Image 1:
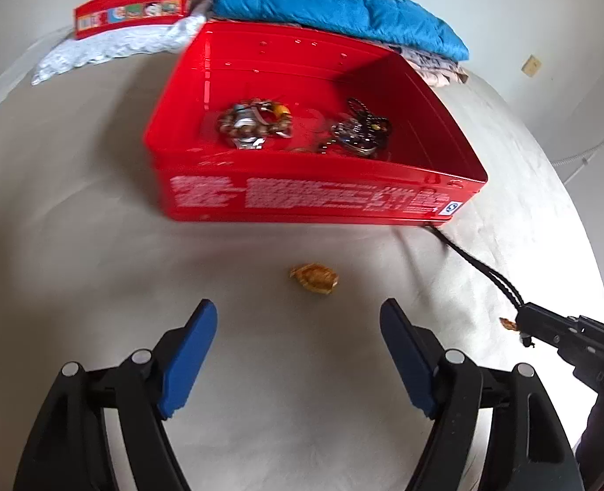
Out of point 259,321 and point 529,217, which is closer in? Between point 529,217 and point 259,321, the nearer to the camera turns out to be point 259,321.
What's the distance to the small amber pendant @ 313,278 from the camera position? The scene depth at the small amber pendant @ 313,278 is 17.1 cm.
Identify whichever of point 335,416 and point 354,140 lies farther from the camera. Of point 335,416 and point 354,140, the one with the larger depth is point 354,140.
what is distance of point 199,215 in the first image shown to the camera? The picture puts point 199,215 in the first image shown at a depth of 17.0 cm.
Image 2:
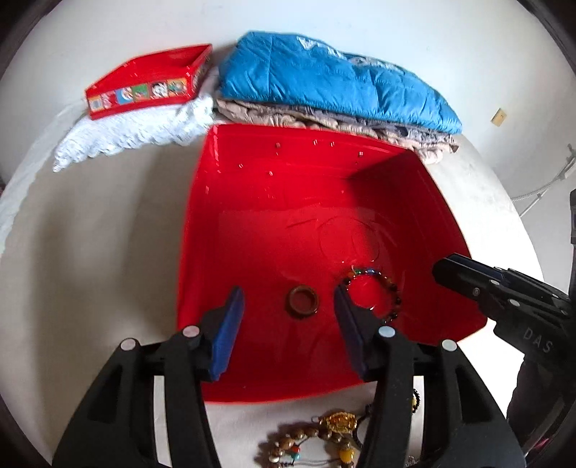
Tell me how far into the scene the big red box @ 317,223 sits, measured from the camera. The distance from the camera to the big red box @ 317,223 is 23.5 cm.
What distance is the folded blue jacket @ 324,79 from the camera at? The folded blue jacket @ 324,79 has a depth from the camera of 26.7 cm.
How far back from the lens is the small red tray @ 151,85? The range from the camera to the small red tray @ 151,85 is 24.5 cm.
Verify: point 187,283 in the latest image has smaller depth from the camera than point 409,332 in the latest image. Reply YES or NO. YES.
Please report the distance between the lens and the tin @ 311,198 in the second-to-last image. The tin @ 311,198 in the second-to-last image has a depth from the camera of 16.9 cm.
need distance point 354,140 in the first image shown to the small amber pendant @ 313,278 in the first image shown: Point 354,140 in the first image shown and the small amber pendant @ 313,278 in the first image shown are 15.1 cm apart.
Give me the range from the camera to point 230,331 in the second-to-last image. The range from the camera to point 230,331 in the second-to-last image is 15.1 cm.
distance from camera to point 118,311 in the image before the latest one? Point 118,311 in the image before the latest one has a depth from the camera of 13.6 cm.
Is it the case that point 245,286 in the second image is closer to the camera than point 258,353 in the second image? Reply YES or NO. NO.
